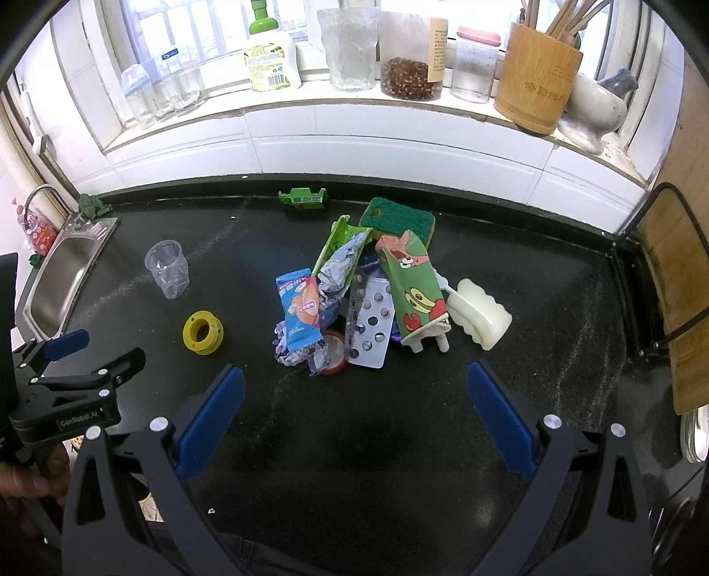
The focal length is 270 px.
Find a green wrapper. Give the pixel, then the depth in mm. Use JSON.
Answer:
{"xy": [339, 239], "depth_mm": 347}

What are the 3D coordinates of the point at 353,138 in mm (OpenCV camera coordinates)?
(-3, -216, 339)

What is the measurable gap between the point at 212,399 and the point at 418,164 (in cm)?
38.0

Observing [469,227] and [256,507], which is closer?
[256,507]

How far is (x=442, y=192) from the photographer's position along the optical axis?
374mm

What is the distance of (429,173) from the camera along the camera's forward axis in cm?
36.5

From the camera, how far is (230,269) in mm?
379

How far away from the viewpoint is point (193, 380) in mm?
295

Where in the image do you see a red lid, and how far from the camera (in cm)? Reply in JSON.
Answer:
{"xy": [333, 355], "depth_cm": 29.8}

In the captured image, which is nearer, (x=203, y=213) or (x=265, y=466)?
(x=265, y=466)

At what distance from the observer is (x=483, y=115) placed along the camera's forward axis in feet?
0.866

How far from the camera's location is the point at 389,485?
0.236m

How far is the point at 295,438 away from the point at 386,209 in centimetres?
32.0

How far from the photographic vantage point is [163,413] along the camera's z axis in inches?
10.70

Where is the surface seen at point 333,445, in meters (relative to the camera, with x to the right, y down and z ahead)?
(-0.025, 0.165, 0.263)

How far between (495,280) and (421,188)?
6.76 inches

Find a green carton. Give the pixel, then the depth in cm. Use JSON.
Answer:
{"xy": [412, 288], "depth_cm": 29.2}

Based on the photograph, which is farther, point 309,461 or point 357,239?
point 357,239

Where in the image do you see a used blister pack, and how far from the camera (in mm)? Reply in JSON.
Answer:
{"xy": [370, 326], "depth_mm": 307}

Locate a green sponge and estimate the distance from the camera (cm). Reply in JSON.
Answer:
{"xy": [397, 217], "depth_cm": 36.8}

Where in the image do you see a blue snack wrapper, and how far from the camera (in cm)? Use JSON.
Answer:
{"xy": [301, 310], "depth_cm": 27.6}

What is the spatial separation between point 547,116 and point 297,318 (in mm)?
389

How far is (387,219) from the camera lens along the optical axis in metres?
0.367
